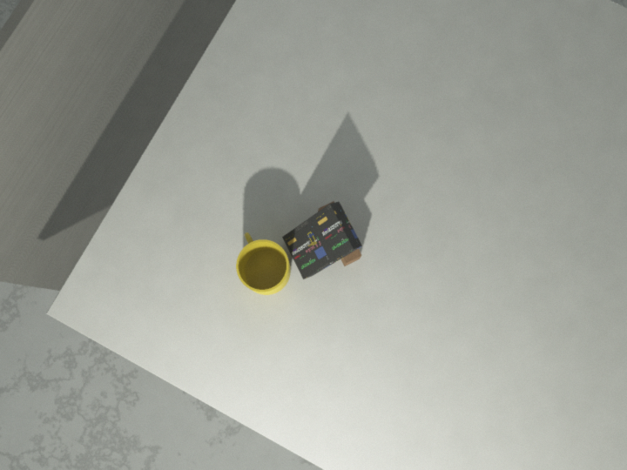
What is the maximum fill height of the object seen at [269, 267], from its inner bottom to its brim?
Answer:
roughly 9.7 cm
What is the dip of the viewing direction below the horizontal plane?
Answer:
roughly 81 deg
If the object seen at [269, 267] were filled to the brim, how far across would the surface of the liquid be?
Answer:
roughly 8.9 cm
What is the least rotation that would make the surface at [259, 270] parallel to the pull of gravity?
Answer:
roughly 90 deg
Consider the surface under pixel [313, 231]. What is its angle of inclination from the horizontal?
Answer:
roughly 43 deg
